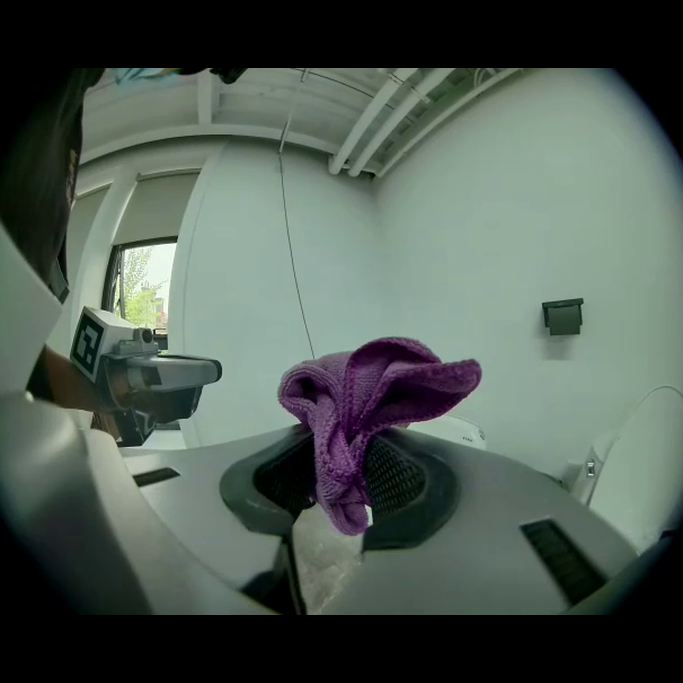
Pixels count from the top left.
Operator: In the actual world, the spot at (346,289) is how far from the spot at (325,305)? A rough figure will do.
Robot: roughly 21 centimetres
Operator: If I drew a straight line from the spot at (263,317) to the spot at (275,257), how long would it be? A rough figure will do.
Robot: roughly 40 centimetres
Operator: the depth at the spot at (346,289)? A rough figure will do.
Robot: roughly 121 centimetres
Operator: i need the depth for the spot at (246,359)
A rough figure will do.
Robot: roughly 90 centimetres
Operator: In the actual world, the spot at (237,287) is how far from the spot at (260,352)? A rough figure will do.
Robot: roughly 41 centimetres
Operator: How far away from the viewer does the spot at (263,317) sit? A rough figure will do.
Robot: roughly 95 centimetres
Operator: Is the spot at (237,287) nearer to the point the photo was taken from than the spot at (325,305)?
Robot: yep
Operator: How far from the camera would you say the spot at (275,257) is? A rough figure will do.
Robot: roughly 99 centimetres
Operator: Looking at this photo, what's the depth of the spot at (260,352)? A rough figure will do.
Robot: roughly 94 centimetres
